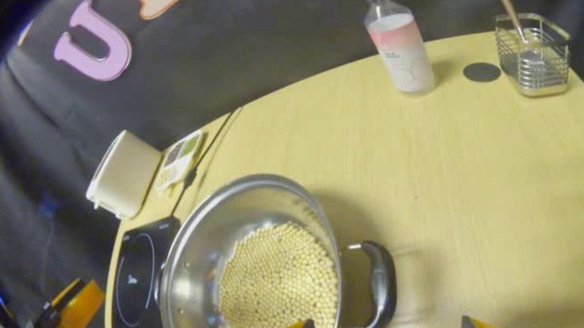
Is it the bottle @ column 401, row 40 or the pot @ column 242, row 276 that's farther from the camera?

The pot.

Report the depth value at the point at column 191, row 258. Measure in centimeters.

36 cm.

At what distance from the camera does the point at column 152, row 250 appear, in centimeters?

45 cm.

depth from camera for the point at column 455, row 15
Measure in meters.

0.36 m.

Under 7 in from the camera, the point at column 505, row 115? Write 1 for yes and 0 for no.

0

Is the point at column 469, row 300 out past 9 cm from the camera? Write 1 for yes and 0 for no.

1

